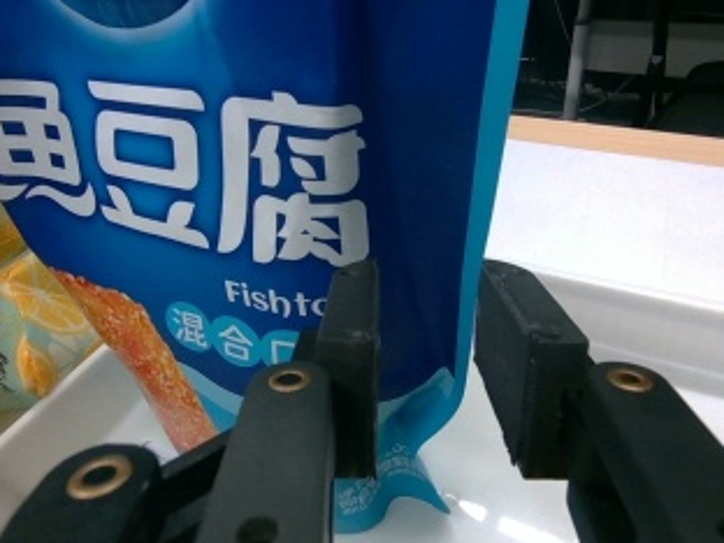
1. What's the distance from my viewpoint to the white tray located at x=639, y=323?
22.0 cm
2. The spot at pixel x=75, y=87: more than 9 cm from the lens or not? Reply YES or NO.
YES
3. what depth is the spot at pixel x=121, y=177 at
12.8 cm
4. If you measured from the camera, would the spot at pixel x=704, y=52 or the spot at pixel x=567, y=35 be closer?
The spot at pixel x=704, y=52
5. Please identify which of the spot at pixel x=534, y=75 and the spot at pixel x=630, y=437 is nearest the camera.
The spot at pixel x=630, y=437
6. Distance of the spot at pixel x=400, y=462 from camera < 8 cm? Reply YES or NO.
NO
